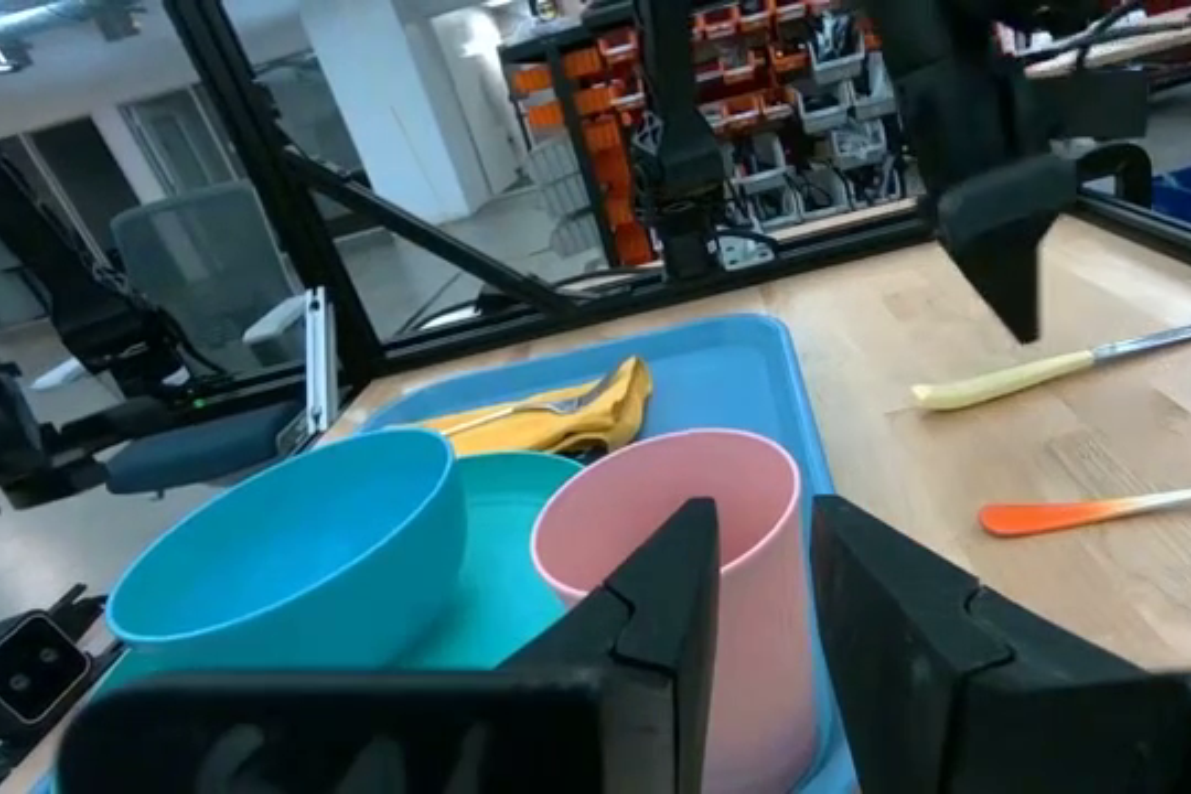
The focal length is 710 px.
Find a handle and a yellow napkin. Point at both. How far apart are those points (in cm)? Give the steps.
Handle: pixel (956, 395), depth: about 40.8 cm
Yellow napkin: pixel (603, 426), depth: about 44.4 cm
Difference across the image: about 20.8 cm
Depth difference = 44.4 - 40.8 = 3.6 cm
Straight-line distance = sqrt(difference across the image^2 + depth difference^2) = sqrt(20.8^2 + 3.6^2) = 21.1 cm
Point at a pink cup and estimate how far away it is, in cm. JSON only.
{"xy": [724, 464], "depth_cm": 23.6}
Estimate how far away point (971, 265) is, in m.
0.364
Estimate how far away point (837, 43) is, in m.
2.002
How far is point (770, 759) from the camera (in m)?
0.210
